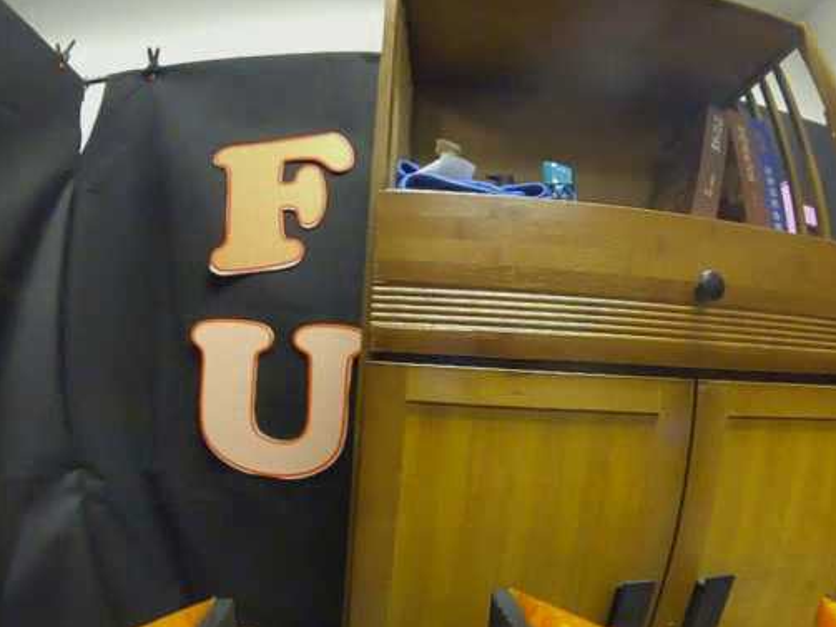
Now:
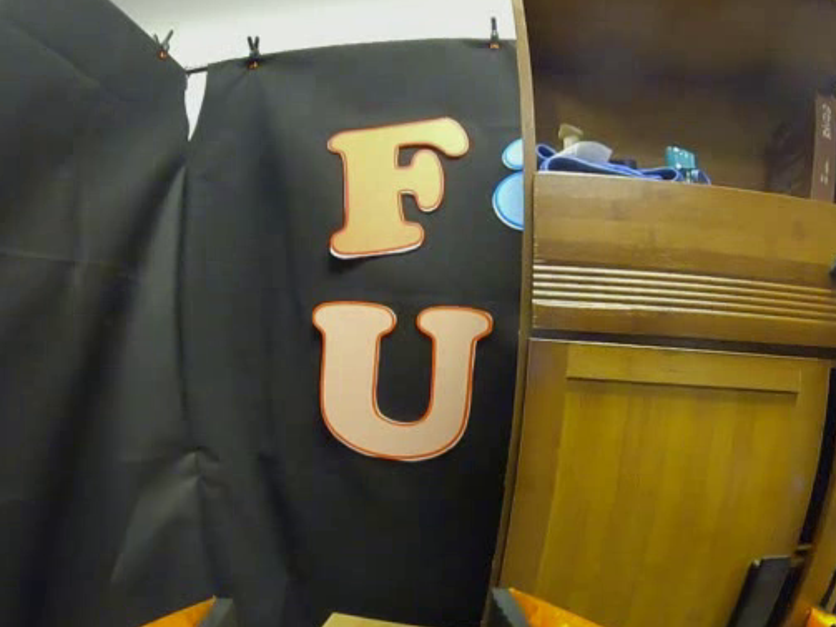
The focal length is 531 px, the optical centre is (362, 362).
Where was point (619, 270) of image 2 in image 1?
[461, 290]
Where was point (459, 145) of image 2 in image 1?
[344, 160]
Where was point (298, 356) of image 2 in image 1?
[178, 373]
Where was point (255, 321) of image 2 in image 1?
[136, 338]
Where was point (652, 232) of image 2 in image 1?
[498, 250]
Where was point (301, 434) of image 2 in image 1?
[183, 452]
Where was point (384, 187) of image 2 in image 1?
[267, 202]
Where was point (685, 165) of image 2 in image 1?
[560, 180]
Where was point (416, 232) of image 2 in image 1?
[295, 248]
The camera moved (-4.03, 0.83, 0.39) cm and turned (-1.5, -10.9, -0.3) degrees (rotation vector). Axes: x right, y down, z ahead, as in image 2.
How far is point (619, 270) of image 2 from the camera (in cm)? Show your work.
Same point in image 1: (461, 290)
Lens distortion: too large to triangulate
Depth by eye ≈ 30.7 cm
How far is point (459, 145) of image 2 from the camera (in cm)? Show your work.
Same point in image 1: (344, 160)
Lens distortion: too large to triangulate
Depth by eye ≈ 92.9 cm
